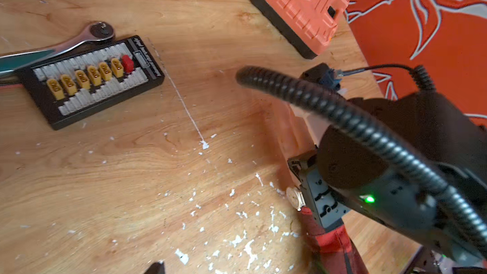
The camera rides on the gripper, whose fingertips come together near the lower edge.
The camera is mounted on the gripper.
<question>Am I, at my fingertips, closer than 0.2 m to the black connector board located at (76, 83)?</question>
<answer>no</answer>
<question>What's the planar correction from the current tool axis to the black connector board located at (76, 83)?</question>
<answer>0.185 m left, 0.027 m up</answer>
